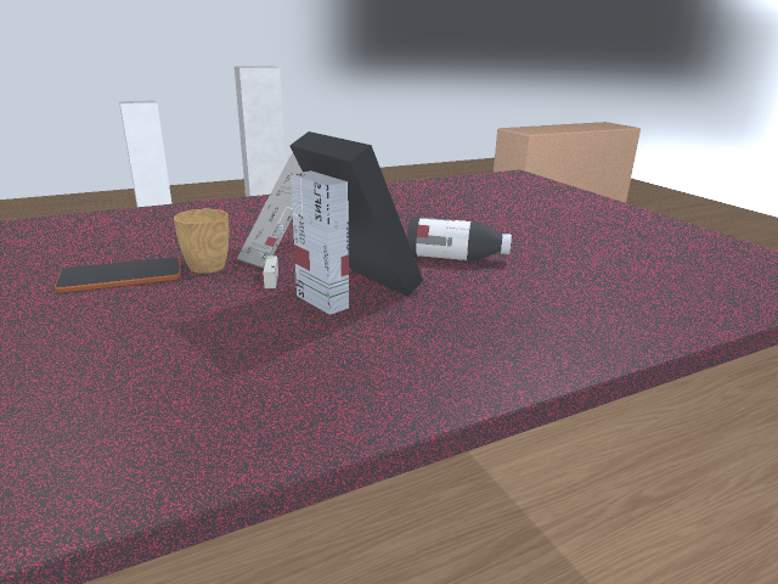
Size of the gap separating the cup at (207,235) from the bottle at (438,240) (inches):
10.3 inches
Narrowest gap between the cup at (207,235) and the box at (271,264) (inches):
2.4 inches
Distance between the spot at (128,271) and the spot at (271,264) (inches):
8.0 inches
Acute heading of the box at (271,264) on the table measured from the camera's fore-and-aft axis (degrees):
7 deg
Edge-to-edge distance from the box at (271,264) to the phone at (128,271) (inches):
4.6 inches
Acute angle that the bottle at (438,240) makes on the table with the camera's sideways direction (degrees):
12 deg
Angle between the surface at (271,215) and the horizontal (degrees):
48 deg
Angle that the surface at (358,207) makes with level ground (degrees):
63 deg
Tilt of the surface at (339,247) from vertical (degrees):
0 deg
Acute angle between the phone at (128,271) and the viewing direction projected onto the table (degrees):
69 deg
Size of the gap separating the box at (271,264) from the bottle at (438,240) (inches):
7.6 inches
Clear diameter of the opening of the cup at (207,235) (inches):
2.7 inches
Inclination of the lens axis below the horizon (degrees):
24 deg
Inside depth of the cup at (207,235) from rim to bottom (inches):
2.8 inches
